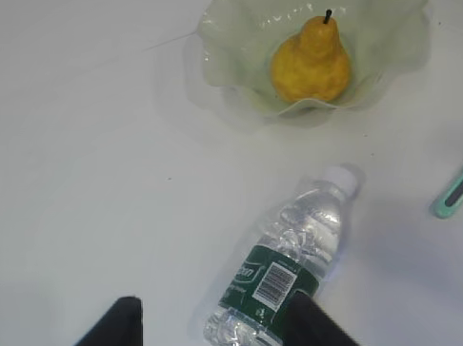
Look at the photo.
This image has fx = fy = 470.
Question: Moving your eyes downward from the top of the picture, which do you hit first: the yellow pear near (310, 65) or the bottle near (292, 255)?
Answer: the yellow pear

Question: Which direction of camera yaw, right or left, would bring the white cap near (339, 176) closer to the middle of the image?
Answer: right

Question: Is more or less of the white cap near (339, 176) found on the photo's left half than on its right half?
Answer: less

